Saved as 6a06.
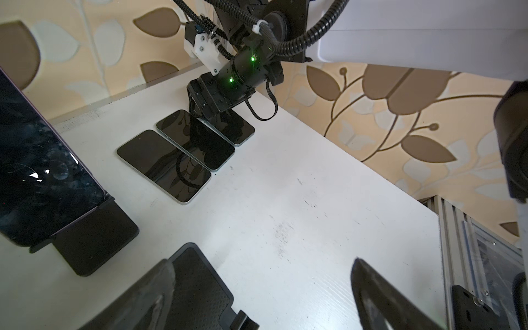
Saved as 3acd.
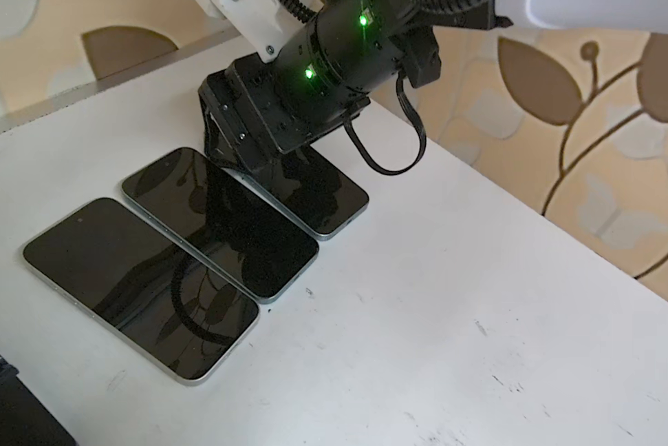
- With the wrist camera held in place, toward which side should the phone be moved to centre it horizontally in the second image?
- right
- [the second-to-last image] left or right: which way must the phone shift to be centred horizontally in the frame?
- right
